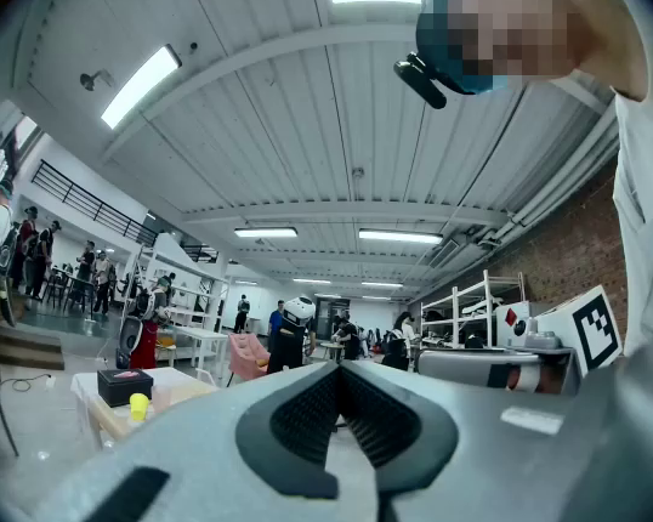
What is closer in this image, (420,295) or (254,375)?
(254,375)

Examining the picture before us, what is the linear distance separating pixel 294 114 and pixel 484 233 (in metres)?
3.13

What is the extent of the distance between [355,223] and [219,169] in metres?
2.23

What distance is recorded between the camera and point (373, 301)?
533.0 centimetres

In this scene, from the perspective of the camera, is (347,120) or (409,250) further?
(409,250)

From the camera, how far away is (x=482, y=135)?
4.067 ft

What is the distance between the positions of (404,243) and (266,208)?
2.70 m

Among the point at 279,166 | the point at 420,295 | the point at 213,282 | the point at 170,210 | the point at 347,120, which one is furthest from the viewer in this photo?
the point at 420,295

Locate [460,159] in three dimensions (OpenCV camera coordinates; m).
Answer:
(1.413, -1.111, 1.574)

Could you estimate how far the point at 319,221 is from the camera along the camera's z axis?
125.62 inches

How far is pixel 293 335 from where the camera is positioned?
2018 mm

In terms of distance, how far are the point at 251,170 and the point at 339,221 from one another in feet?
5.24

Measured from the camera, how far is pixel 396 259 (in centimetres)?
413.1

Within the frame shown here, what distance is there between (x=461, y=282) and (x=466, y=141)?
355.5cm

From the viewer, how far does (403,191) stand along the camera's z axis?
7.295ft

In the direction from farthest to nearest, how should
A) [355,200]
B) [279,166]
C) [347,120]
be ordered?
[355,200] > [279,166] > [347,120]

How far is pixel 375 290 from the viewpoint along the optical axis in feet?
16.67

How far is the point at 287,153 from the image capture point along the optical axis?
6.198 ft

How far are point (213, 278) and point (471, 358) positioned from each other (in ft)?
15.02

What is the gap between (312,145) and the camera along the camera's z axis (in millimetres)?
1763

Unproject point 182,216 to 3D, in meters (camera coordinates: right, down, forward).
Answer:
(-2.974, -0.958, 3.250)

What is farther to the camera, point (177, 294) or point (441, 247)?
point (177, 294)

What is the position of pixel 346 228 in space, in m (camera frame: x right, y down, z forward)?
(0.366, -0.596, 3.351)
